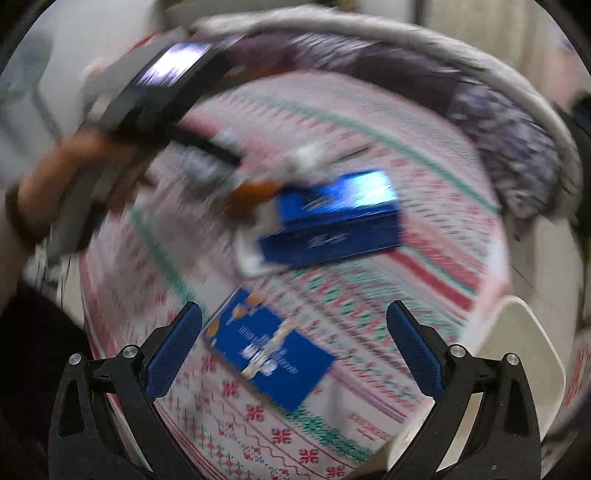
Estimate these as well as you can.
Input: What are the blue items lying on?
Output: A patterned tablecloth
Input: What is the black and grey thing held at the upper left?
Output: It is a handheld device with a lit screen.
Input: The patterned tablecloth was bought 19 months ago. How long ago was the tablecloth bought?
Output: The tablecloth was bought 19 months ago.
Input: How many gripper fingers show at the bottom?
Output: Two
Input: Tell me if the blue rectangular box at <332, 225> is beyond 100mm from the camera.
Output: yes
